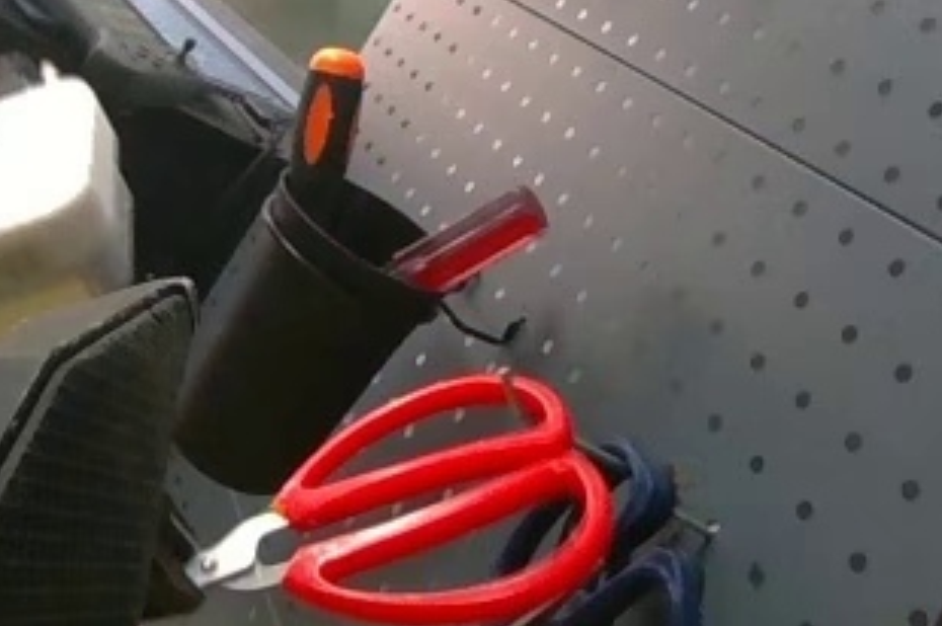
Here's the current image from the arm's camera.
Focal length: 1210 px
What depth does the camera see the scissors at pixel [530, 469] at? (in inches) Tell me briefly.
Depth: 11.7 in.
Grasp planning: width of the black cup? (in inches) Tell me briefly.
Around 2.8 in across.
Estimate the actual length of the black cup. (in inches) Tell me briefly.
Roughly 4.9 in.
For the black cup and the blue handle at pixel [666, 575], which is farther from the camera? Tell me briefly.
I'd go with the black cup.
